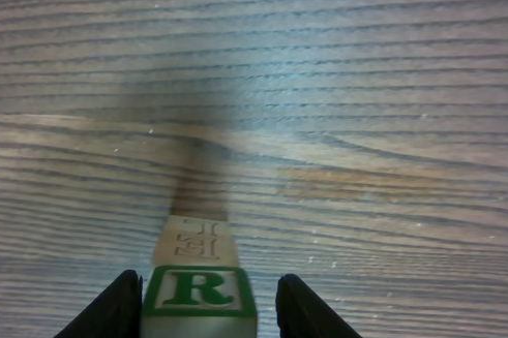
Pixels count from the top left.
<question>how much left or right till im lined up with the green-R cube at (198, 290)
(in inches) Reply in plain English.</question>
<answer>Maybe 0.2 inches left.</answer>
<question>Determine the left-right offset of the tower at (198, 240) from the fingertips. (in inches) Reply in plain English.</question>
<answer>0.3 inches left.</answer>
